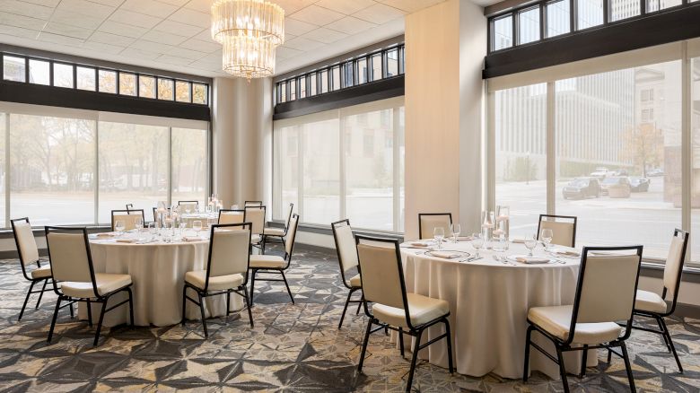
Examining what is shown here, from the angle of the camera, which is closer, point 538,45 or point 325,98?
point 538,45

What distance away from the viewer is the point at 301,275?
7.25 metres

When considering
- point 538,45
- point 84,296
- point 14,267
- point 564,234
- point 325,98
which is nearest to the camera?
point 84,296

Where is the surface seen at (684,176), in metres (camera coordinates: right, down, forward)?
(3.71, -0.22, 5.06)

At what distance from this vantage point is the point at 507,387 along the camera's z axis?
10.5 ft

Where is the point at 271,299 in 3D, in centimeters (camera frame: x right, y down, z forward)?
(-99, 130, 574)

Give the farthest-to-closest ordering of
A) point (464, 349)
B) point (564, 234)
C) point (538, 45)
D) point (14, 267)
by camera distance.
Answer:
point (14, 267), point (538, 45), point (564, 234), point (464, 349)

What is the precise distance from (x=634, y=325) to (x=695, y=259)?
1.10 m

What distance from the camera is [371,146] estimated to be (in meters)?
8.91

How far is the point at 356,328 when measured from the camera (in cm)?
451

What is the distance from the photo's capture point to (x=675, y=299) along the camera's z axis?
3.46m

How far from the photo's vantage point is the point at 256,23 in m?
5.32

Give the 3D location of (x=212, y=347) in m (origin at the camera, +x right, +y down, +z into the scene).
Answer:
(-1.22, 1.34, 4.03)

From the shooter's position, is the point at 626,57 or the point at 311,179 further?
the point at 311,179

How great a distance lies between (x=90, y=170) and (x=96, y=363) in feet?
24.4

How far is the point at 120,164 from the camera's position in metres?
10.2

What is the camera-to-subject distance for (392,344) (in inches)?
160

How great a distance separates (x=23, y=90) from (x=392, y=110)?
719 cm

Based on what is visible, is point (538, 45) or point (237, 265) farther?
point (538, 45)

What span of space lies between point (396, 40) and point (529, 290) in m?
6.04

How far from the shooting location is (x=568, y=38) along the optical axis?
5.93 m

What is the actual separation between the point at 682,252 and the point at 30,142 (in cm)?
1067

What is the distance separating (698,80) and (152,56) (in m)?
9.12
